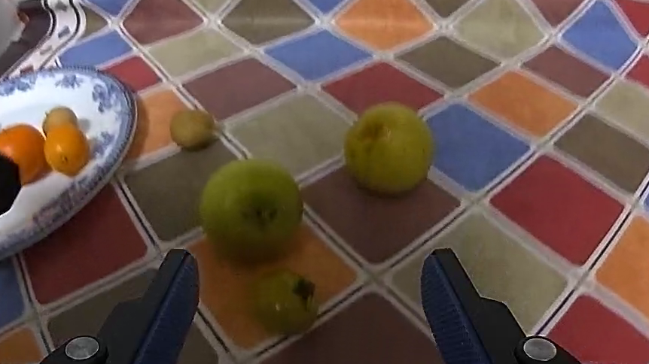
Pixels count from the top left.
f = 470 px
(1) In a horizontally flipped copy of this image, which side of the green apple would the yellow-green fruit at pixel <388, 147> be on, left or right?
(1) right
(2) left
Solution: (2) left
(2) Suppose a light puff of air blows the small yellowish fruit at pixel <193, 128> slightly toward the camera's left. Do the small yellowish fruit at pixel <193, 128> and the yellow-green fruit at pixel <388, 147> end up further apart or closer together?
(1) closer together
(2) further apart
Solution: (2) further apart
